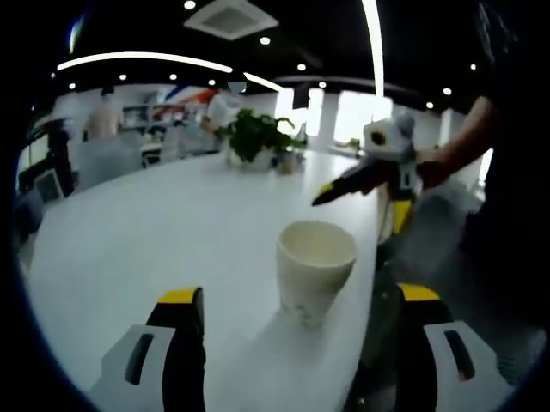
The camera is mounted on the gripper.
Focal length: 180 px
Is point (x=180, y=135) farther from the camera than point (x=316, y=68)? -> no
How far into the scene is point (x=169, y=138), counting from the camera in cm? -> 188
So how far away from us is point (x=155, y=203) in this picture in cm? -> 44
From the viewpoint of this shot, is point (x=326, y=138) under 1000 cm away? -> yes
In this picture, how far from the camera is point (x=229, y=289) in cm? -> 23
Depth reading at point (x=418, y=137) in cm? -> 398
